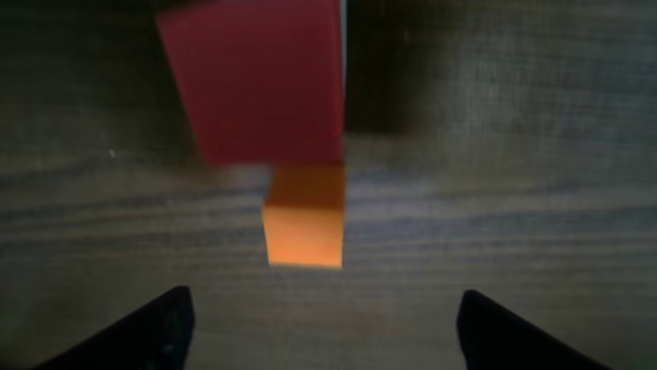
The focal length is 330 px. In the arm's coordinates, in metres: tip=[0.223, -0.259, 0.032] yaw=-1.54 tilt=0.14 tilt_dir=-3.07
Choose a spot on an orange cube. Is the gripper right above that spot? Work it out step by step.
Orange cube: at (304, 228)
Where the gripper would land: (324, 266)
Error right in the picture ~ -0.006 m
Error up in the picture ~ 0.016 m
Picture right, in the arm's axes = (cos(yaw), sin(yaw)) = (cos(-1.54), sin(-1.54)) = (0.031, -1.000)
Picture up, in the arm's axes = (-sin(yaw), cos(yaw)) = (1.000, 0.031)
Move = error right * picture right + error up * picture up = -0.006 * (0.031, -1.000) + 0.016 * (1.000, 0.031) = (0.016, 0.006) m
Goal = tip + move = (0.223, -0.259) + (0.016, 0.006) = (0.239, -0.253) m
Distance to move = sqrt(0.016**2 + 0.006**2) = 0.017 m
Lined up (within 0.02 m)? 0.017 < 0.02, so yes
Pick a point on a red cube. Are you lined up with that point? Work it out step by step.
Red cube: at (262, 82)
Where the gripper would land: (324, 266)
Error right in the picture ~ -0.007 m
Error up in the picture ~ 0.068 m
Picture right, in the arm's axes = (cos(yaw), sin(yaw)) = (cos(-1.54), sin(-1.54)) = (0.031, -1.000)
Picture up, in the arm's axes = (-sin(yaw), cos(yaw)) = (1.000, 0.031)
Move = error right * picture right + error up * picture up = -0.007 * (0.031, -1.000) + 0.068 * (1.000, 0.031) = (0.068, 0.009) m
Goal = tip + move = (0.223, -0.259) + (0.068, 0.009) = (0.291, -0.250) m
Distance to move = sqrt(0.068**2 + 0.009**2) = 0.069 m
Lined up (within 0.02 m)? 0.069 >= 0.02, so no
